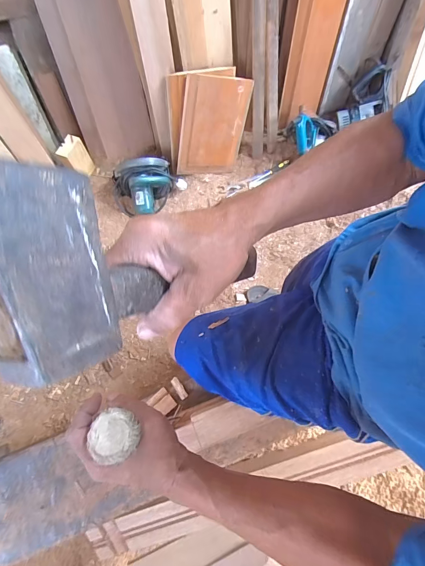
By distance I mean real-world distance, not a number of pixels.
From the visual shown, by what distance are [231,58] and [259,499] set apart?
138.9cm

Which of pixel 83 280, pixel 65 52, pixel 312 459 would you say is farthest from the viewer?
pixel 65 52

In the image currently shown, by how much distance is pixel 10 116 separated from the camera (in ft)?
3.532

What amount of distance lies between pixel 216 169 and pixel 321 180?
1231 mm

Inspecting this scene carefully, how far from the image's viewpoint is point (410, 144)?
0.295m

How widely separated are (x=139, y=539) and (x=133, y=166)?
1.226m

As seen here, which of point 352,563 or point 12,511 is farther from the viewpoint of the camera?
point 12,511

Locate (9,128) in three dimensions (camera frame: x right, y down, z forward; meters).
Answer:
(-0.675, -0.515, 1.089)

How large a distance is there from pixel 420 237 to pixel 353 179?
111 mm

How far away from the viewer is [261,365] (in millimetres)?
495

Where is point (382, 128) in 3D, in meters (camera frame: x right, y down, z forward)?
(0.157, -0.144, 0.304)

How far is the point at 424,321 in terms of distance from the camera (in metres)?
0.314

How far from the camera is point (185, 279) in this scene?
9.51 inches

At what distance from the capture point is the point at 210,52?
119.1 cm

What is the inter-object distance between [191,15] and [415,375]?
4.145 feet

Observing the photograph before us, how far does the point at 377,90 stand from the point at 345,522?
1615mm

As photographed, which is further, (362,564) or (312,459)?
(312,459)

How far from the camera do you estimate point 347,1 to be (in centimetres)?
117.5

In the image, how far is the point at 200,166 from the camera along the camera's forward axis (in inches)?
55.55

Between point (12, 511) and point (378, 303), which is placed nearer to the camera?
point (378, 303)

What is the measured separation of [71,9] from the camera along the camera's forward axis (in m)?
1.072

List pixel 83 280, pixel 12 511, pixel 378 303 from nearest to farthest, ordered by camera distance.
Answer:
1. pixel 83 280
2. pixel 378 303
3. pixel 12 511

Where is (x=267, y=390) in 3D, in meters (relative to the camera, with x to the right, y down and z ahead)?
(0.083, 0.159, 0.487)
